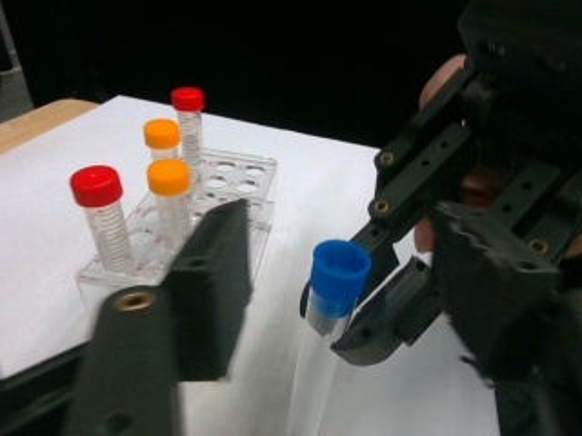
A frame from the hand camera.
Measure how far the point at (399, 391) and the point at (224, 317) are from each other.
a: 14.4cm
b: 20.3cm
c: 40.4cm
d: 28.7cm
b
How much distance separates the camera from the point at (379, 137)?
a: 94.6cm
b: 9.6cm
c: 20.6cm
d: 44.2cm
a
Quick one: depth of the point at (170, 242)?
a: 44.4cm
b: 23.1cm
b
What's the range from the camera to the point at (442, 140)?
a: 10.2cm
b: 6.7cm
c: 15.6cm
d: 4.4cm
c
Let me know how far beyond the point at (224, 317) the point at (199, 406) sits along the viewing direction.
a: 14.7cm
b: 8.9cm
a
